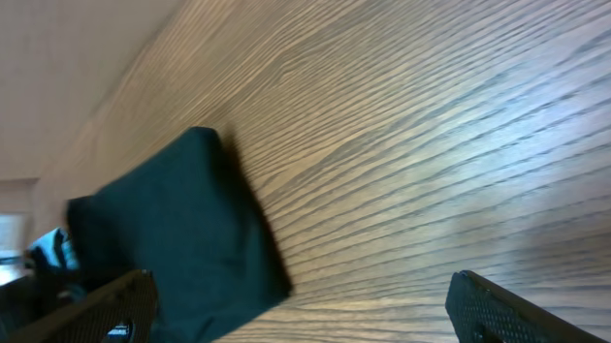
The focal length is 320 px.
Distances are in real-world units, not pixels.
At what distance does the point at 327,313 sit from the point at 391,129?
158mm

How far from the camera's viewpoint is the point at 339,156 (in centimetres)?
25.3

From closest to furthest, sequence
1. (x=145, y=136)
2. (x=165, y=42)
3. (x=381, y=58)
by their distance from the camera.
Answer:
(x=381, y=58)
(x=165, y=42)
(x=145, y=136)

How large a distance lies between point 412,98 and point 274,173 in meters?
0.139

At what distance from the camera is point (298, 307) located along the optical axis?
0.280m

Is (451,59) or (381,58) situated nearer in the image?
(451,59)

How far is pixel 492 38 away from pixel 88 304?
22.7 centimetres

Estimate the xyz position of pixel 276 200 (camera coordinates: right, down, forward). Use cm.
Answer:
(-2.7, 2.7, 29.4)

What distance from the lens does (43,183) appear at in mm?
793

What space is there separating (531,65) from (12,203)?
3.751 feet

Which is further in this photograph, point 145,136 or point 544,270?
point 145,136

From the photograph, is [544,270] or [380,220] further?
[380,220]

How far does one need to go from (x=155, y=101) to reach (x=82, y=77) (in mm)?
156

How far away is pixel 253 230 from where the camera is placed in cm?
29.3

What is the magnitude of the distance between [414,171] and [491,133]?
0.051 metres

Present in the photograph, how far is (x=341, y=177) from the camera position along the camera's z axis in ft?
0.825

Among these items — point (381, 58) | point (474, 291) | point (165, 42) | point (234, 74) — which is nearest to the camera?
point (474, 291)

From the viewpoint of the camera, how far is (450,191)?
202mm

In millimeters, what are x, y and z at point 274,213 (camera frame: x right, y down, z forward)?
(-29, 40, 296)

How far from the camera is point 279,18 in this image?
291 mm

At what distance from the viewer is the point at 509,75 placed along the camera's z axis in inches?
7.18

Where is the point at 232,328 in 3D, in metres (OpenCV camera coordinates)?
(-0.076, 0.164, 0.326)

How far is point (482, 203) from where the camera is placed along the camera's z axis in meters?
0.191
